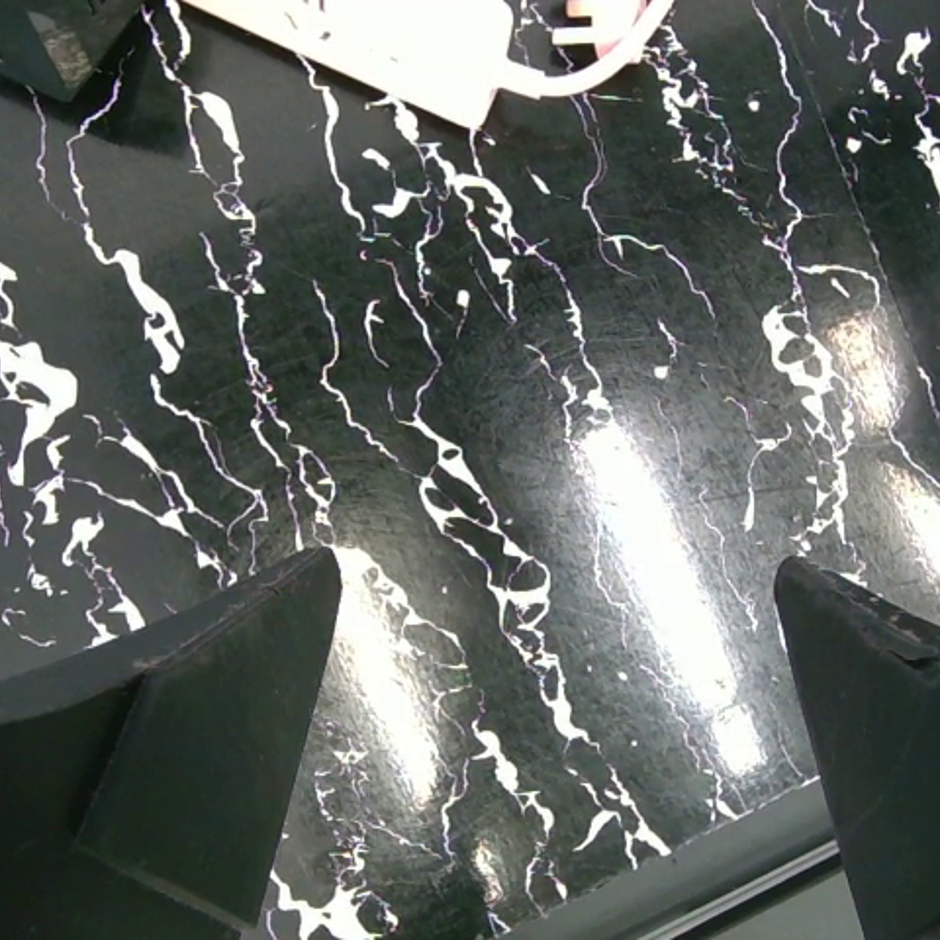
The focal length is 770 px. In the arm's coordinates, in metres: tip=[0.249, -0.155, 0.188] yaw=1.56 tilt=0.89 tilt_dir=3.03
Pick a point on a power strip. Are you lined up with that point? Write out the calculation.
Power strip: at (437, 53)
Spot straight below the gripper: (510, 531)
Gap right in the picture ≈ -0.033 m
Gap up in the picture ≈ 0.183 m
Picture right, in the arm's axes = (cos(yaw), sin(yaw)) = (cos(1.56), sin(1.56)) = (0.011, 1.000)
Picture up, in the arm's axes = (-sin(yaw), cos(yaw)) = (-1.000, 0.011)
Move = gap right · picture right + gap up · picture up = -0.033 · (0.011, 1.000) + 0.183 · (-1.000, 0.011) = (-0.183, -0.031) m
Goal = tip + move = (0.249, -0.155) + (-0.183, -0.031) = (0.066, -0.186) m
Length of the move = √((-0.183)² + (-0.031)²) = 0.186 m
Lined up (within 0.02 m)? 0.186 ≥ 0.02, so no
